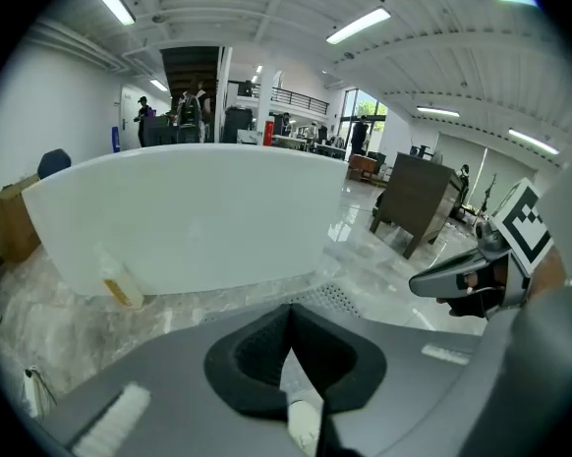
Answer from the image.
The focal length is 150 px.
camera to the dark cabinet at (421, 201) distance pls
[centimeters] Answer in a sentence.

I'd estimate 83 centimeters.

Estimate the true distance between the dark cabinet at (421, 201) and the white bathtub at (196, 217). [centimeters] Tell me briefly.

Estimated: 132 centimeters.

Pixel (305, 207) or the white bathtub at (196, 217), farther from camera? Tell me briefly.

Pixel (305, 207), by depth.

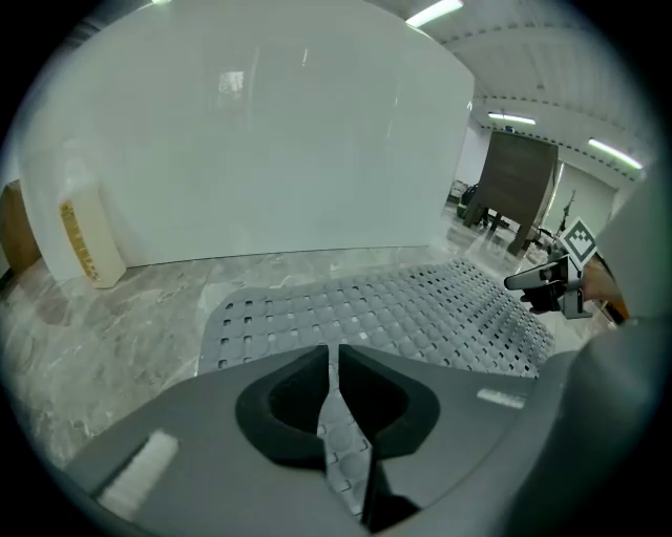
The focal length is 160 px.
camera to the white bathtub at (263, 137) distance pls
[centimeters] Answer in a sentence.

I'd estimate 19 centimeters.

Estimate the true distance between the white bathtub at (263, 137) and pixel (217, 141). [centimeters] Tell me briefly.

Estimated: 7 centimeters.

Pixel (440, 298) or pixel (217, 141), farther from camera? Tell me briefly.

Pixel (440, 298), by depth.

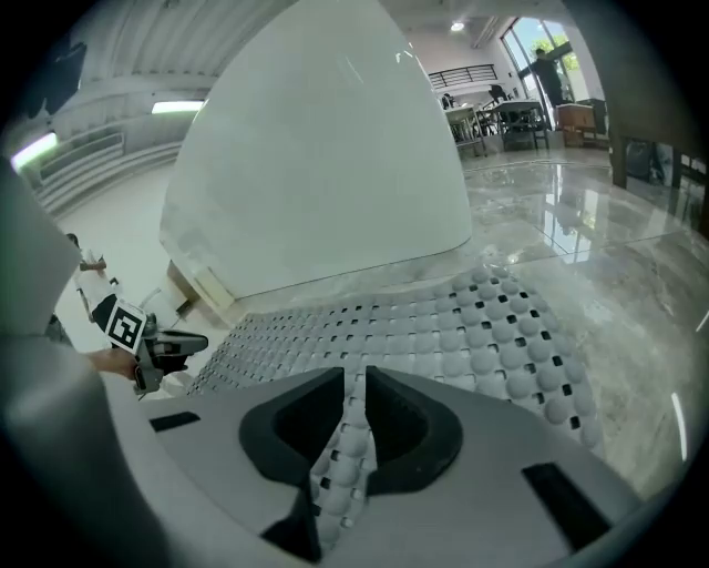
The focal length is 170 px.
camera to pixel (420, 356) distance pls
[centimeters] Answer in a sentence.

I'd estimate 16 centimeters.

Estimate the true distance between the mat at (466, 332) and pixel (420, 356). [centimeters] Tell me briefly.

Estimated: 6 centimeters.

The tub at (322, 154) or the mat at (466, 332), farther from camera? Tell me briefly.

The tub, by depth.

